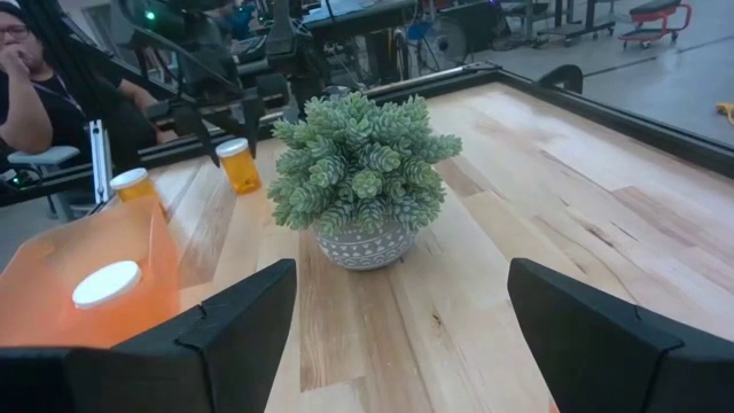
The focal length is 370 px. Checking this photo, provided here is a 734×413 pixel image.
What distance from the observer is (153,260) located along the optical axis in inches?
11.16

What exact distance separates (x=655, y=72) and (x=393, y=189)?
4.13m

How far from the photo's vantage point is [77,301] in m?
0.26

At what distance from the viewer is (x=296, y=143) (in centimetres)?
29.4

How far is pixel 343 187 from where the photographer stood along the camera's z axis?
273 millimetres

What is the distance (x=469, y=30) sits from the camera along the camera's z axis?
4119mm

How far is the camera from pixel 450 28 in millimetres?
3997

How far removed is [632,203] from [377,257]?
237 millimetres

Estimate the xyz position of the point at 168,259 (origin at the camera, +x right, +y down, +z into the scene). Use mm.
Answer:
(-199, 51, 365)

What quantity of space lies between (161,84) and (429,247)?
546mm

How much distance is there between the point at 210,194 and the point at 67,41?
35.4cm

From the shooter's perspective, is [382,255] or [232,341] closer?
[232,341]

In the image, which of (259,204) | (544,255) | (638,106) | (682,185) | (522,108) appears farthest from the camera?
(638,106)

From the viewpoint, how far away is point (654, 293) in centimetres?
24.9

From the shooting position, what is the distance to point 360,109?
0.29 m

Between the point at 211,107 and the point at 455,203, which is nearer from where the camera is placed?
the point at 455,203

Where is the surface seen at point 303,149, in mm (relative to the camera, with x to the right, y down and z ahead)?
(-50, -45, 287)
